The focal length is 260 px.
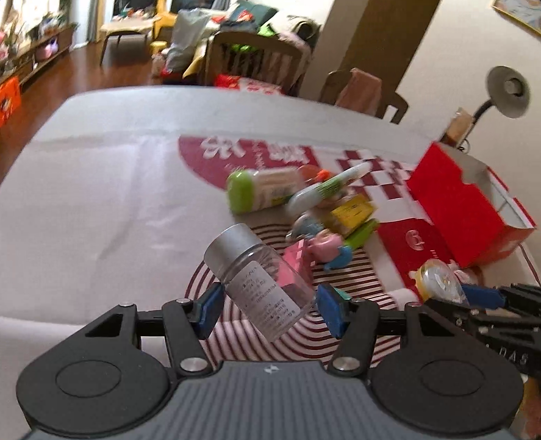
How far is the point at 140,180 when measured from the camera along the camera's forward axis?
0.276 metres

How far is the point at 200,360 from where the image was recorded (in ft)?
0.205

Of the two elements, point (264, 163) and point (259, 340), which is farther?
point (264, 163)

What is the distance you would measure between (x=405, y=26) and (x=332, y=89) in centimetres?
176.4

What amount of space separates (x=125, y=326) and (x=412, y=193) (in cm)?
48.4

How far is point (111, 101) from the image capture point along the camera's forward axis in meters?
0.372

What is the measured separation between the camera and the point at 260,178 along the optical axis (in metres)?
0.269

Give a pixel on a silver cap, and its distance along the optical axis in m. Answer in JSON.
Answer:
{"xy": [233, 247], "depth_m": 0.142}

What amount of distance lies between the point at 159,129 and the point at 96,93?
0.210 metres

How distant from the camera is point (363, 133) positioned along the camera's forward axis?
21.43 inches

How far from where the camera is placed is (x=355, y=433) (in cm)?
3.6

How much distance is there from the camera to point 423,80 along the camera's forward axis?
0.942 meters

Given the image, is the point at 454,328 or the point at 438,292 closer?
the point at 454,328

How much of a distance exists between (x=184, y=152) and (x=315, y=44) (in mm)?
1937

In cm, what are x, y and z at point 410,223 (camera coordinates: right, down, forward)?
(21.7, 0.4, 36.1)

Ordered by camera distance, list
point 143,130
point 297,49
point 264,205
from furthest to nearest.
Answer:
point 297,49 > point 143,130 > point 264,205

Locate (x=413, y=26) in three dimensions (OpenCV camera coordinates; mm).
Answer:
(1345, -1827, 1649)

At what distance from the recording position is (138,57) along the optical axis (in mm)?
2372
